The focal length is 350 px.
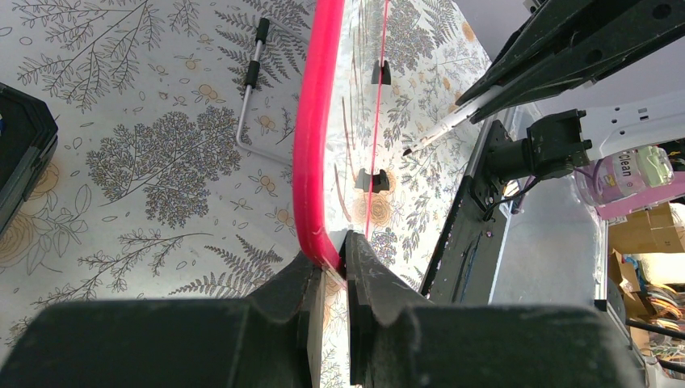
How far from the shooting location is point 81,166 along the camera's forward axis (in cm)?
23.8

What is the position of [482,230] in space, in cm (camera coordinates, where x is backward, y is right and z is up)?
(-54.5, 21.8, -5.2)

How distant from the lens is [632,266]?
9.221ft

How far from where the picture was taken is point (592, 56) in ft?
0.654

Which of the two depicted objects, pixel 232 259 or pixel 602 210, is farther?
pixel 602 210

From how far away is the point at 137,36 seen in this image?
279mm

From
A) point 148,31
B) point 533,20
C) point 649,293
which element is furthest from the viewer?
point 649,293

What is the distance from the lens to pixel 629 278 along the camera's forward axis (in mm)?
2645

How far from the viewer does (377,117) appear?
1.453 feet

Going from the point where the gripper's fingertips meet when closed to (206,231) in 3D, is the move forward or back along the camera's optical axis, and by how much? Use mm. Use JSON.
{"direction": "forward", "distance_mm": 133}

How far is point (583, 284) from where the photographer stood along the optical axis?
2.543ft

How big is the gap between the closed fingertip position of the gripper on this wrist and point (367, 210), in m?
0.253

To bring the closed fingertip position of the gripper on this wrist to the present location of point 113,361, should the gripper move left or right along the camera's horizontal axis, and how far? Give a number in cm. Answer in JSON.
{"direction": "left", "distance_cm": 1.8}

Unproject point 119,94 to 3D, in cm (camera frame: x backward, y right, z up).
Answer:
(-26.2, -17.1, 7.9)

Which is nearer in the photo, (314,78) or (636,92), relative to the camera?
(314,78)

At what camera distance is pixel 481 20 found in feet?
2.275

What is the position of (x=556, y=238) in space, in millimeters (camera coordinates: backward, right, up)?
(-730, 451, -85)

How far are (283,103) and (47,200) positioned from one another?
8.25 inches

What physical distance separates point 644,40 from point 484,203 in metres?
0.389

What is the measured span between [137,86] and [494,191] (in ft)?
1.715

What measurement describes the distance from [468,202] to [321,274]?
0.486 meters

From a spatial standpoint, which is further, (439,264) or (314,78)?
(439,264)

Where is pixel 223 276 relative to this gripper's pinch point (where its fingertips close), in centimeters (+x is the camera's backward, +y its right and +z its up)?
(-13.4, -9.7, -4.5)

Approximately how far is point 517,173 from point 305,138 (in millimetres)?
563

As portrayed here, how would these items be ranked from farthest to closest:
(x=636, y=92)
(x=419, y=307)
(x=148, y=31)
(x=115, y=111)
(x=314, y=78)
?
(x=636, y=92) > (x=148, y=31) > (x=115, y=111) > (x=314, y=78) > (x=419, y=307)

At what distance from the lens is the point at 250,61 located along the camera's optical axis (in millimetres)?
341

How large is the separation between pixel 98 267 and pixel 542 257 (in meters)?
0.702
